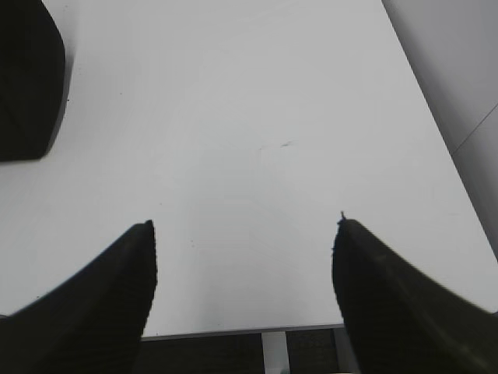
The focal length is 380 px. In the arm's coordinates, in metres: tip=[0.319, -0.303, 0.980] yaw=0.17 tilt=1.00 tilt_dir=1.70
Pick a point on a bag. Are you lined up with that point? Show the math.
Bag: at (27, 78)
Spot straight below the gripper: (227, 351)
Offset right in the image ~ -0.179 m
Offset up in the image ~ 0.213 m
Image right, in the arm's axes = (cos(yaw), sin(yaw)) = (cos(0.17), sin(0.17)) = (0.986, 0.169)
Image up, in the arm's axes = (-sin(yaw), cos(yaw)) = (-0.169, 0.986)
Move = offset right * image right + offset up * image up = -0.179 * (0.986, 0.169) + 0.213 * (-0.169, 0.986) = (-0.212, 0.180) m
Target = tip + move = (0.319, -0.303) + (-0.212, 0.180) = (0.107, -0.123) m
Length of the move = sqrt((-0.212)**2 + 0.180**2) = 0.278 m
Lined up (within 0.02 m)? 0.278 >= 0.02, so no
